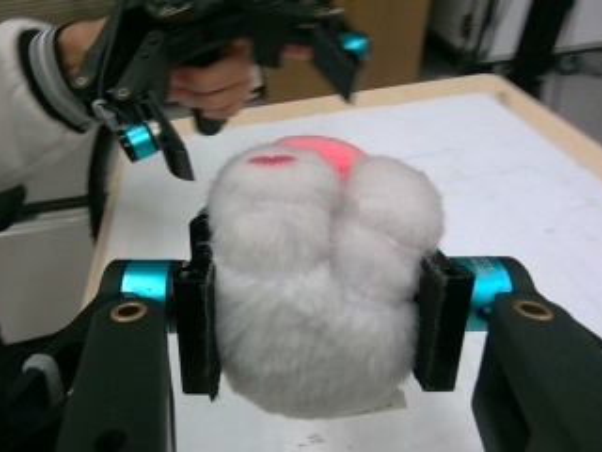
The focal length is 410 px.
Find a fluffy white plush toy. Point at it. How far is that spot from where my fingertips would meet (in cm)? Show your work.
Where the fingertips would meet: pixel (294, 249), depth ≈ 11.2 cm
Fluffy white plush toy: pixel (326, 223), depth ≈ 8.5 cm
Ahead = object depth - fingertip depth = 8.5 - 11.2 = -2.7 cm
Right of the fingertips ≈ 0.5 cm
Down from the fingertips ≈ -0.7 cm
Straight-line distance = √(ahead² + right² + down²) = √((-2.7)² + 0.5² + (-0.7)²) = 2.8 cm
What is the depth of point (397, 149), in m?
0.488
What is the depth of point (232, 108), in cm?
28.5
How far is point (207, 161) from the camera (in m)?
0.509
